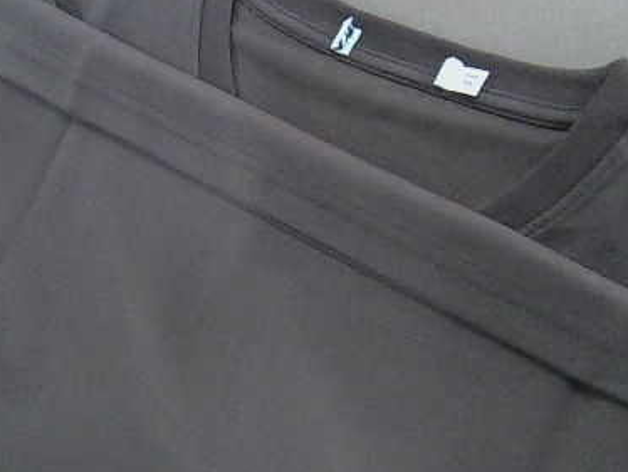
(1) So which is further, the surface at (375, 252) or the surface at (73, 66)?
Solution: The surface at (73, 66)
(2) If you stretched a string from the surface at (625, 133) straight to the surface at (73, 66), how long would it be?
Solution: 9.7 in
(3) Estimate the real-world distance between the surface at (429, 89) and the surface at (591, 311).
Solution: 4.4 in
(4) What's the range from the camera to the surface at (220, 126)?
Solution: 13.6 in
(5) What's the camera's distance to the surface at (382, 239)?
Solution: 12.5 in
